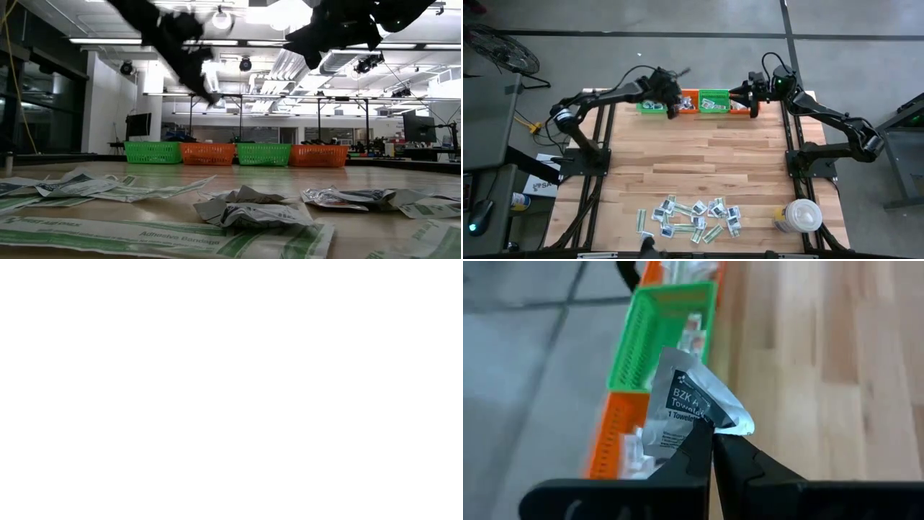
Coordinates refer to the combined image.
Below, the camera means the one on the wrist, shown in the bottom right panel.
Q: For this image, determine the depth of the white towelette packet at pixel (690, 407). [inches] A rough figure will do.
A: 4
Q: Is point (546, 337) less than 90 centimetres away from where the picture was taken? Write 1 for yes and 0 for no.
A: 0
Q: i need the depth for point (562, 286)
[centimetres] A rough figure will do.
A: 185
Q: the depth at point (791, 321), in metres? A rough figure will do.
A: 0.30
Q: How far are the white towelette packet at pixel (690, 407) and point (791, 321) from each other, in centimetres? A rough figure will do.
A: 25
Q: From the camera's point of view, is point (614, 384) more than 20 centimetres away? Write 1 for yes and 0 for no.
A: 1
